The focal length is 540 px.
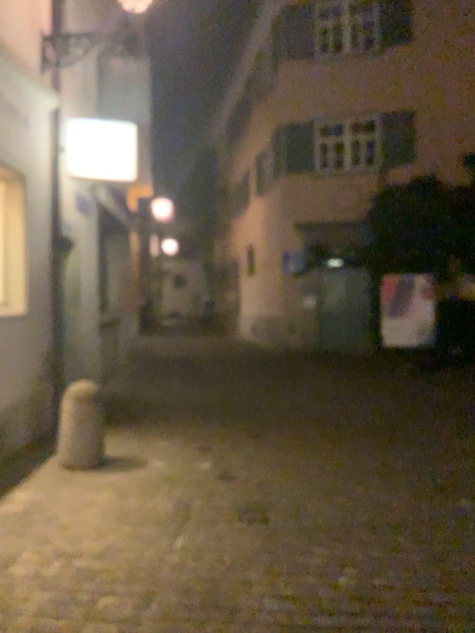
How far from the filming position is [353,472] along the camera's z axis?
4.64 metres

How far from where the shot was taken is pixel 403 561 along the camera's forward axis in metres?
3.12

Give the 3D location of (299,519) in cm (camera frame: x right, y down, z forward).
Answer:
(42, 140, 362)

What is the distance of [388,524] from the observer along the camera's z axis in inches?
142

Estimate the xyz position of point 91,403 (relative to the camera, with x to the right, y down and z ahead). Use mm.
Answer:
(-1219, 786, 4566)

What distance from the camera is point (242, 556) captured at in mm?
3076

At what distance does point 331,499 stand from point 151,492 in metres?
1.33

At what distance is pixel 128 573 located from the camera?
2.84m

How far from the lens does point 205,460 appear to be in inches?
189

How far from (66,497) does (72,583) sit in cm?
113

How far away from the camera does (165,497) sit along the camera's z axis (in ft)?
12.8

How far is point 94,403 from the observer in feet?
15.0

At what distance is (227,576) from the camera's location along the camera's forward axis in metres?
2.85

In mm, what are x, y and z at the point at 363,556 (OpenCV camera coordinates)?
(737, 1431, 3148)
